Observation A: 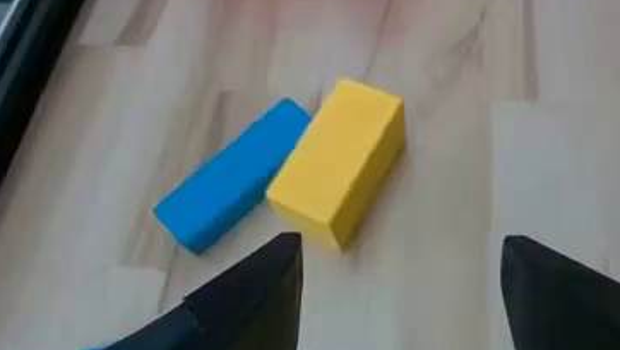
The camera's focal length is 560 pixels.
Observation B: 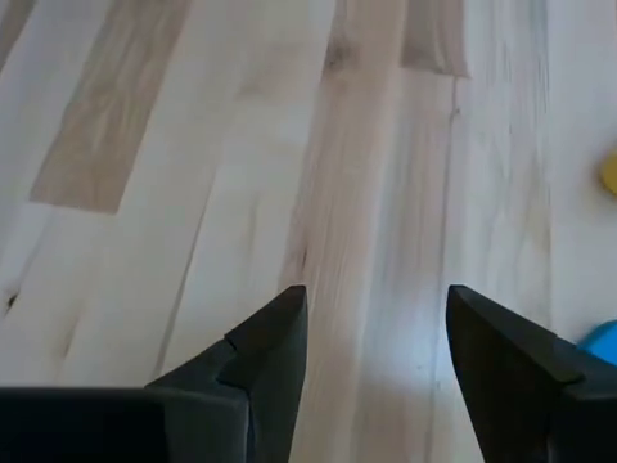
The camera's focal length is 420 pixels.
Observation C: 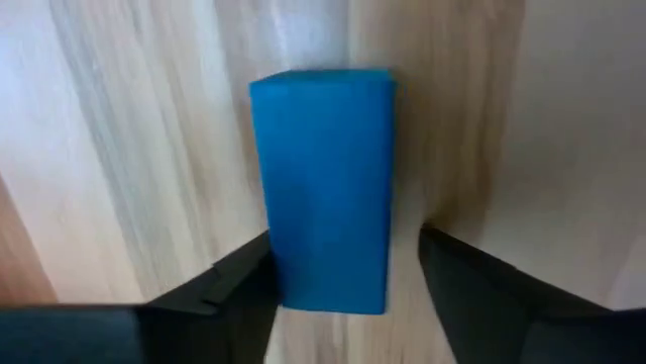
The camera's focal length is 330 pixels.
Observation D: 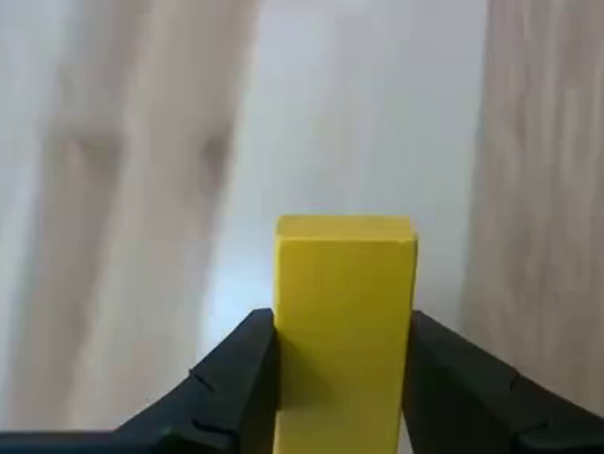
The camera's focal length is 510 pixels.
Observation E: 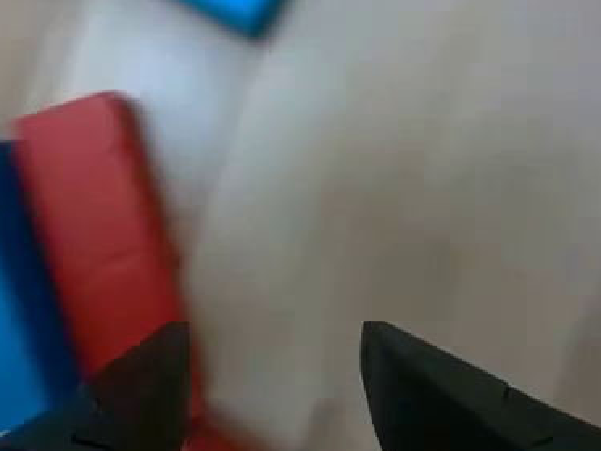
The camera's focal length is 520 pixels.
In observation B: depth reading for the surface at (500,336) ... 0.073 meters
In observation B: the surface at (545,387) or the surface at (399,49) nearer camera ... the surface at (545,387)
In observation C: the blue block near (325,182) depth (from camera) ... 0.073 meters
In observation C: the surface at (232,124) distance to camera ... 0.098 meters
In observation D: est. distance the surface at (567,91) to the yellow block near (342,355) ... 0.139 meters
